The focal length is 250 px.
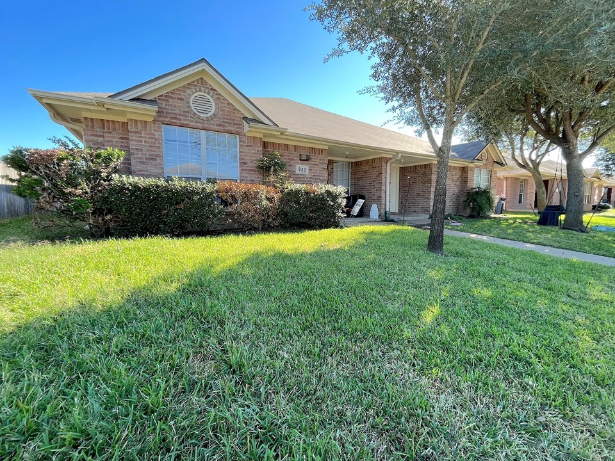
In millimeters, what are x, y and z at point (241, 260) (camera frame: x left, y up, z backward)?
(1097, -492, -4193)

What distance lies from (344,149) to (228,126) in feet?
15.8

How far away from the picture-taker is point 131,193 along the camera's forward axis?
18.2 ft

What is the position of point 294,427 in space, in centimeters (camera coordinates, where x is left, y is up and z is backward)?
(7, -109, -139)

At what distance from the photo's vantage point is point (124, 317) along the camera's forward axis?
230 cm

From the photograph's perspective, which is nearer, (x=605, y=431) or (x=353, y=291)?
(x=605, y=431)

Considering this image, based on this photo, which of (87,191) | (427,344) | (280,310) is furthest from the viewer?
(87,191)

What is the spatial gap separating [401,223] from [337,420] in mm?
9711

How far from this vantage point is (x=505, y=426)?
1432 mm

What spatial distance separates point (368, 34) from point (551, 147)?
16219 millimetres

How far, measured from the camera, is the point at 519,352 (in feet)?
6.68

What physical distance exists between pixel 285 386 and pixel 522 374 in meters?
1.76

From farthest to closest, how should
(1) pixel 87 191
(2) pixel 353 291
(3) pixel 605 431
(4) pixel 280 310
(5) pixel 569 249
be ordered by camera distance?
(5) pixel 569 249 > (1) pixel 87 191 > (2) pixel 353 291 > (4) pixel 280 310 > (3) pixel 605 431

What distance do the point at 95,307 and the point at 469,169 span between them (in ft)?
54.4

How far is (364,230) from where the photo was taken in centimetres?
774

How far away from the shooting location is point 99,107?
6.31 m

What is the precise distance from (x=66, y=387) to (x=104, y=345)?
0.37 metres

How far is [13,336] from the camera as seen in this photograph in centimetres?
197

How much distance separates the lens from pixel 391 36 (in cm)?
501

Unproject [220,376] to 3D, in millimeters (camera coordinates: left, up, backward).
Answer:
(586, -988, -1720)

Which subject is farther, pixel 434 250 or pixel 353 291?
pixel 434 250

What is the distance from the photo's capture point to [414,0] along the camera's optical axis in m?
4.82

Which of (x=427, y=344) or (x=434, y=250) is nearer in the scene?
(x=427, y=344)
